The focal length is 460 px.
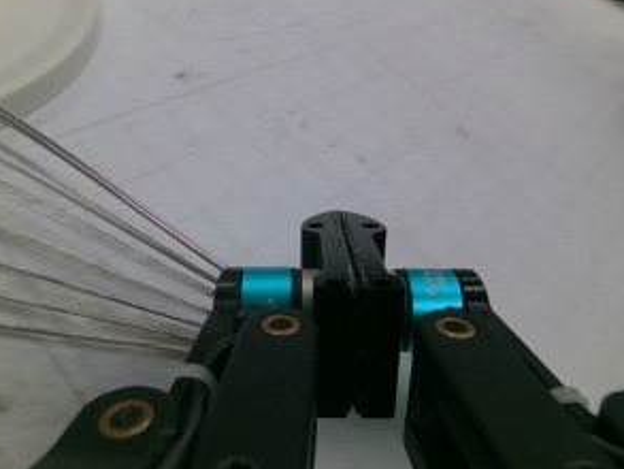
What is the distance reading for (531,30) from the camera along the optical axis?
14.93 inches

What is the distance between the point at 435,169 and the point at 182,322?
0.141m

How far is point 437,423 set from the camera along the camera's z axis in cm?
6.9

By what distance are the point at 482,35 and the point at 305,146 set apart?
0.217 meters

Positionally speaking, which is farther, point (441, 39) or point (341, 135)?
point (441, 39)

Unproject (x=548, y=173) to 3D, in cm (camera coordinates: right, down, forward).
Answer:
(12.6, -3.3, 25.1)

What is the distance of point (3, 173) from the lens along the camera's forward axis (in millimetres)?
144

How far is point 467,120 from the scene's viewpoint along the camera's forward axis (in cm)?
25.8

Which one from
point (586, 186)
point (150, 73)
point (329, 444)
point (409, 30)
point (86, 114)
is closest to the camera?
point (329, 444)

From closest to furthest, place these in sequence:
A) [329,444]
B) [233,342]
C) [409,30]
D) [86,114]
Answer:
[233,342] → [329,444] → [86,114] → [409,30]

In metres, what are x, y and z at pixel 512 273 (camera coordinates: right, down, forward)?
(0.082, 0.016, 0.194)

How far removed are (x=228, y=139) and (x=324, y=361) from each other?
129 millimetres

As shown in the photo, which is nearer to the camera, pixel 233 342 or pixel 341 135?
pixel 233 342

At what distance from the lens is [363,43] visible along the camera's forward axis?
274 millimetres

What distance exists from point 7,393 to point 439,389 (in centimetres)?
10.4

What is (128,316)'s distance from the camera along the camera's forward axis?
0.130 m

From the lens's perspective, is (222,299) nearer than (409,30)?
Yes

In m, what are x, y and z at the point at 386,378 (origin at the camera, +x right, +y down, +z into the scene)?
(0.013, 0.025, 0.082)

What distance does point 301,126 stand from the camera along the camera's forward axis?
0.208m

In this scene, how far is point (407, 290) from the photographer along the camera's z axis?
0.087 metres

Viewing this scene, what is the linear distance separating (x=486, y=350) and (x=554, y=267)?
16.1cm

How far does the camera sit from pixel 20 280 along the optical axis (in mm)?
126
